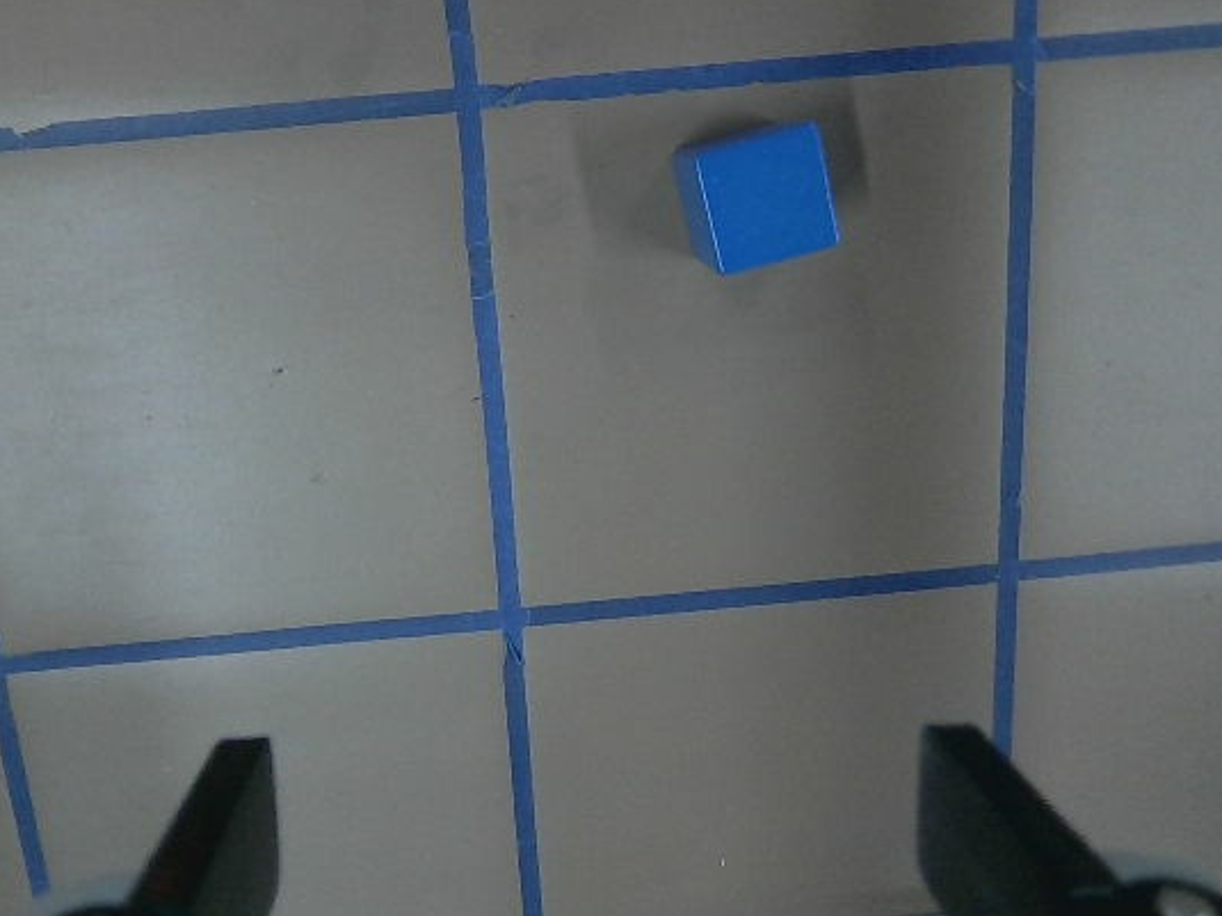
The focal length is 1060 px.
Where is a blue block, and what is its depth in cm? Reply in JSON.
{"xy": [752, 190], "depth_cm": 40.8}
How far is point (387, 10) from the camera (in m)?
0.437
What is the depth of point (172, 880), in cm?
11.1
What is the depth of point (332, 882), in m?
0.533
